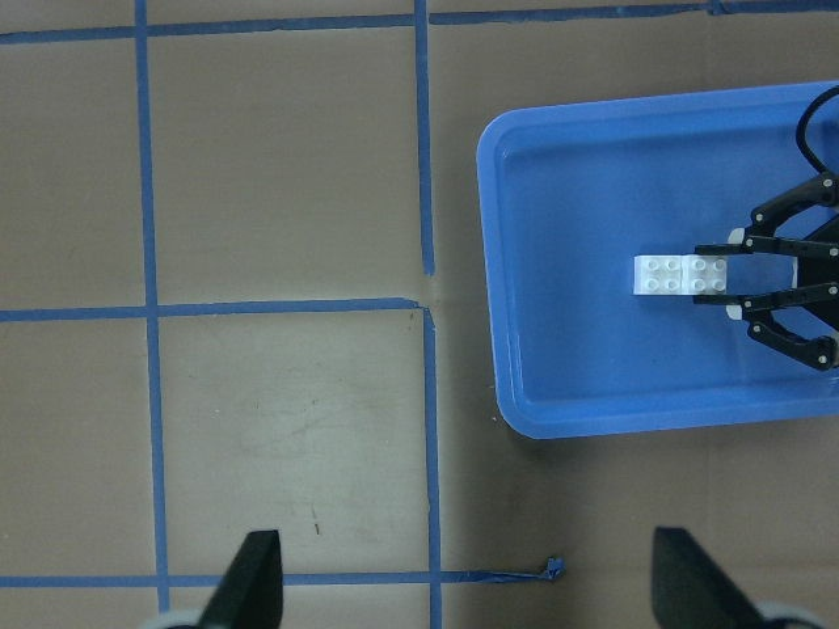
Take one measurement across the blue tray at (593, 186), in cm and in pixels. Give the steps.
Real size ≈ 26.2 cm
Edge pixels: (650, 99), (677, 426)
Size in pixels = √((677 − 650)² + (426 − 99)²) = 328 px
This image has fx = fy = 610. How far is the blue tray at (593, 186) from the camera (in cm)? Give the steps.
Distance = focal length × real size ÷ size in pixels = 610 × 26.2 ÷ 328 = 48.7 cm
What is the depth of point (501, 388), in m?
0.491
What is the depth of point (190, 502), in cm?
53.4
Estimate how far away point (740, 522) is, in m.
0.521
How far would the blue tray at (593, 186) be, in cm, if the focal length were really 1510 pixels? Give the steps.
Distance = focal length × real size ÷ size in pixels = 1510 × 26.2 ÷ 328 = 120.6 cm
